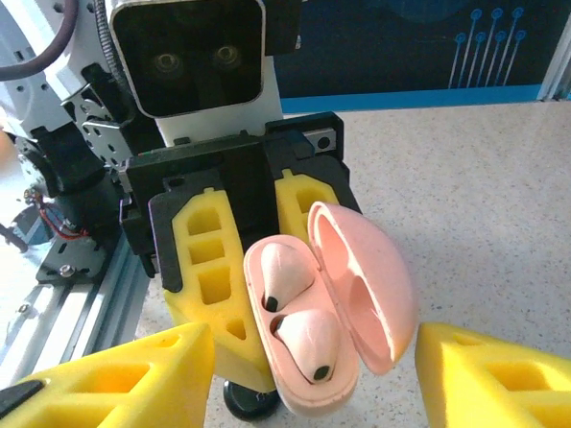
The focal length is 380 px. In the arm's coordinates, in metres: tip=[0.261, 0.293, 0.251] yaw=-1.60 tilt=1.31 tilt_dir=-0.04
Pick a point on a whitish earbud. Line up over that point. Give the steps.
Whitish earbud: at (286, 267)
Going straight down, the gripper lands at: (314, 341)
Offset right in the picture ≈ -0.006 m
Offset up in the picture ≈ 0.016 m
Picture right, in the arm's axes = (cos(yaw), sin(yaw)) = (cos(-1.60), sin(-1.60)) = (-0.029, -1.000)
Picture up, in the arm's axes = (-sin(yaw), cos(yaw)) = (1.000, -0.029)
Move = offset right · picture right + offset up · picture up = -0.006 · (-0.029, -1.000) + 0.016 · (1.000, -0.029) = (0.016, 0.006) m
New position = tip + move = (0.261, 0.293) + (0.016, 0.006) = (0.277, 0.299) m
Length of the move = √(0.016² + 0.006²) = 0.017 m
Already lined up (within 0.02 m)? 0.017 < 0.02, so yes
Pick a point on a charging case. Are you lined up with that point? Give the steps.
Charging case: at (363, 284)
Going straight down, the gripper lands at: (314, 341)
Offset right in the picture ≈ 0.013 m
Offset up in the picture ≈ 0.009 m
Picture right, in the arm's axes = (cos(yaw), sin(yaw)) = (cos(-1.60), sin(-1.60)) = (-0.029, -1.000)
Picture up, in the arm's axes = (-sin(yaw), cos(yaw)) = (1.000, -0.029)
Move = offset right · picture right + offset up · picture up = 0.013 · (-0.029, -1.000) + 0.009 · (1.000, -0.029) = (0.009, -0.013) m
New position = tip + move = (0.261, 0.293) + (0.009, -0.013) = (0.270, 0.280) m
Length of the move = √(0.009² + (-0.013)²) = 0.016 m
Lined up (within 0.02 m)? 0.016 < 0.02, so yes
